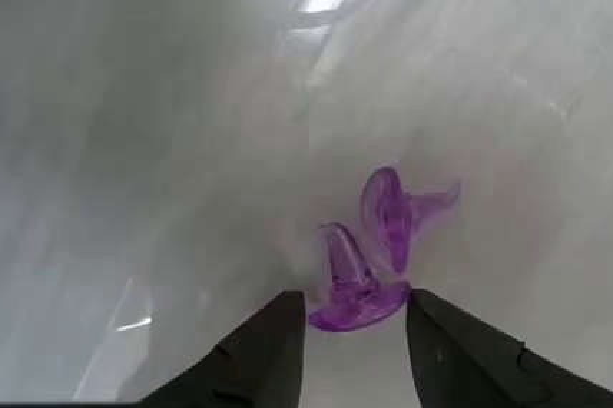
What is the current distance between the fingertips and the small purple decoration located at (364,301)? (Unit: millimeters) 6
